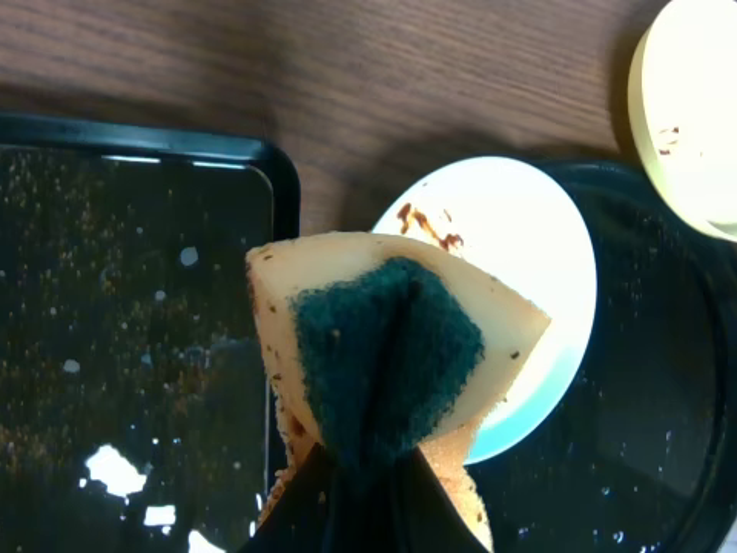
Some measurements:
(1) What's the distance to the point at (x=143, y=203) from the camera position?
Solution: Around 26.6 centimetres
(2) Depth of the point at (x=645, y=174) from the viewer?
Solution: Around 36.0 centimetres
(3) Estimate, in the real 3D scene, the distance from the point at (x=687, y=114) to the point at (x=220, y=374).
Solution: Around 37.4 centimetres
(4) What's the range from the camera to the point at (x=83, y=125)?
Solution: Around 23.9 centimetres
